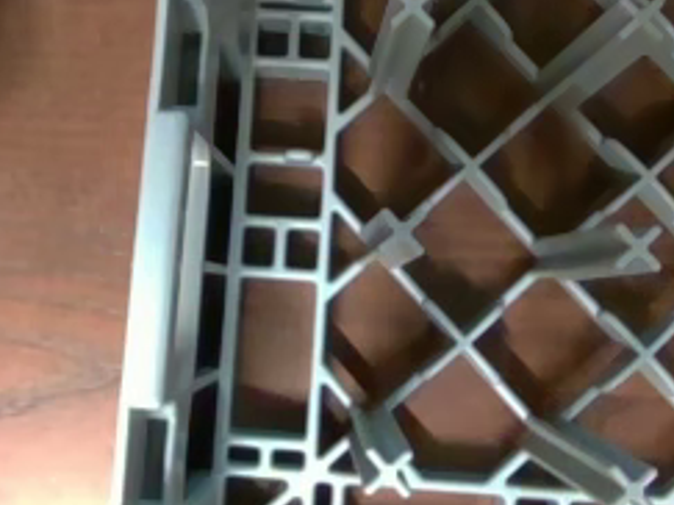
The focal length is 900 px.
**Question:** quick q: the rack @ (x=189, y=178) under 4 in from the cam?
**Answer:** no

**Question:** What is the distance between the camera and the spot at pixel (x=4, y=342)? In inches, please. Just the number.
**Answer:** 11.6

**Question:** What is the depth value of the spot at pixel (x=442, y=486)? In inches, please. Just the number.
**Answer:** 10.9

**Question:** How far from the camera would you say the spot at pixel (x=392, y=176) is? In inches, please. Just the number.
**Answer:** 11.6

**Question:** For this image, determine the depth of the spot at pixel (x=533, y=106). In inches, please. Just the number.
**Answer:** 11.1

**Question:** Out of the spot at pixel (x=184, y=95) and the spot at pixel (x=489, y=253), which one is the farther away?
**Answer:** spot at pixel (x=489, y=253)

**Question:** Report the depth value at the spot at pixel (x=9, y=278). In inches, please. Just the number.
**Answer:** 11.6

